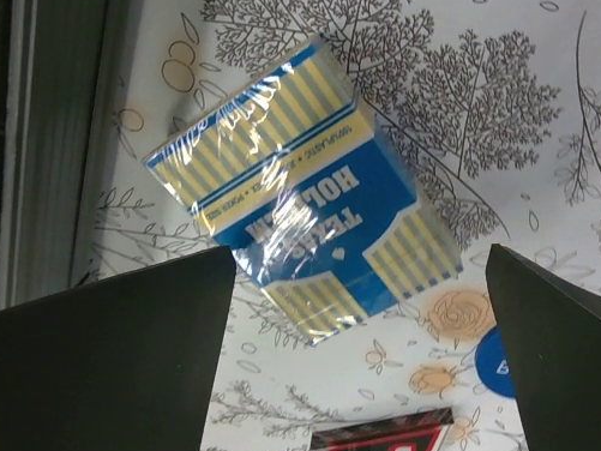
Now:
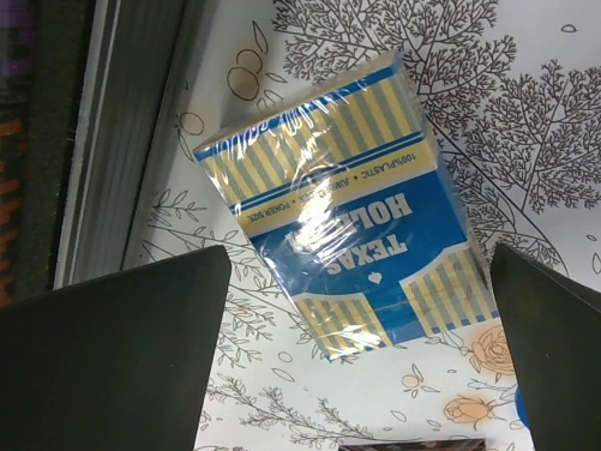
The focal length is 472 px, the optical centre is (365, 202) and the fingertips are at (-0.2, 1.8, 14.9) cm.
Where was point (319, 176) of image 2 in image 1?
[265, 164]
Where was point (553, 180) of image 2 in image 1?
[483, 144]
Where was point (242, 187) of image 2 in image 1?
[196, 187]
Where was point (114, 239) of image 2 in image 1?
[59, 246]
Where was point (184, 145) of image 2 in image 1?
[125, 143]
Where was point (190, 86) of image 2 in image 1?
[125, 83]
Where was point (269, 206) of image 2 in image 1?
[224, 202]
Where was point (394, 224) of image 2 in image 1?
[345, 198]
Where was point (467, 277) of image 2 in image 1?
[424, 237]
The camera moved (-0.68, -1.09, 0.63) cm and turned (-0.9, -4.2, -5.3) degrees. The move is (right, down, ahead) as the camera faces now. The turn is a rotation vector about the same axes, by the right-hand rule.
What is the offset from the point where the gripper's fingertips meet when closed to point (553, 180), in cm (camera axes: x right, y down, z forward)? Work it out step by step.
Match in image 1: (483, 144)
Lens distortion: small
With the camera's turn undone = (483, 144) rotated by (0.9, 4.2, 5.3) degrees = (526, 148)
Disparity in y = 148 − 180 = -32 px
Pixels from centre = 148 − 202 = -54 px
Depth = (focal length × move down − pixels from centre × move ahead) / disparity = (472 × (-1.09) − (-54) × 0.63) / (-32) = (-514.48 − (-34.02)) / (-32) = -480.46 / (-32) = 15.0 cm
Right of the camera = (x − centre x) × depth / focal length = (553 − 365) × 15.0 / 472 = 6.0 cm
Down from the camera = (y − centre y) × depth / focal length = (180 − 202) × 15.0 / 472 = -0.7 cm
From the fingertips = (right, down, depth) − fingertips = (6.0, -0.7, 15.0) − (-0.2, 1.8, 14.9) = (6.2, -2.5, 0.1) cm
Would closing now pinch that exact spot? no
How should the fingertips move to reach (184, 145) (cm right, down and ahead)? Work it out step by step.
Match in image 1: (125, 143)
Lens distortion: small
With the camera's turn undone = (125, 143) rotated by (0.9, 4.2, 5.3) degrees = (173, 118)
Disparity in y = 118 − 145 = -27 px
Pixels from centre = 118 − 202 = -84 px
Depth = (focal length × move down − pixels from centre × move ahead) / disparity = (472 × (-1.09) − (-84) × 0.63) / (-27) = (-514.48 − (-52.92)) / (-27) = -461.56 / (-27) = 17.1 cm
Right of the camera = (x − centre x) × depth / focal length = (184 − 365) × 17.1 / 472 = -6.6 cm
Down from the camera = (y − centre y) × depth / focal length = (145 − 202) × 17.1 / 472 = -2.1 cm
From the fingertips = (right, down, depth) − fingertips = (-6.6, -2.1, 17.1) − (-0.2, 1.8, 14.9) = (-6.4, -3.9, 2.2) cm
Would closing now pinch that exact spot? no
